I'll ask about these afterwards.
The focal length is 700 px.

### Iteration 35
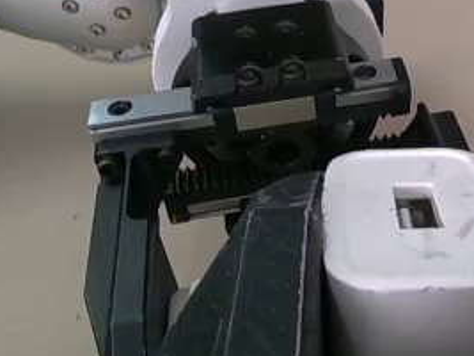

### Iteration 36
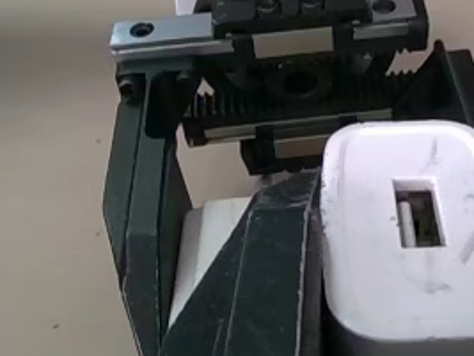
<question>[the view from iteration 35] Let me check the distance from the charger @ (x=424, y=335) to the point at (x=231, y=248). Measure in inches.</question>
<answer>about 0.8 inches</answer>
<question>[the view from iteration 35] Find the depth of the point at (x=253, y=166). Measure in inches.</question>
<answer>about 6.7 inches</answer>
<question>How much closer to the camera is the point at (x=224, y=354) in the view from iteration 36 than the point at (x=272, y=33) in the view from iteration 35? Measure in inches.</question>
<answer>4.2 inches</answer>
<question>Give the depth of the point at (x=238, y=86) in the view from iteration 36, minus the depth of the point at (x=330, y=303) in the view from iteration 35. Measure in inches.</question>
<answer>3.7 inches</answer>
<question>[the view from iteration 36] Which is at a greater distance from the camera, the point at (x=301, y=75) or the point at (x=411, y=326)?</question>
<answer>the point at (x=301, y=75)</answer>
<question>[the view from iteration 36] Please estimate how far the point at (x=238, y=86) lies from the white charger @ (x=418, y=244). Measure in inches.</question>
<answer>about 3.7 inches</answer>
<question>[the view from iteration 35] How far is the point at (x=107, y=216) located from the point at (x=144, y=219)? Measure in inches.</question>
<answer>about 0.3 inches</answer>
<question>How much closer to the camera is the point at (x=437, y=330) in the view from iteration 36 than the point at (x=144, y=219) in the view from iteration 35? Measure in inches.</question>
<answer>3.3 inches</answer>
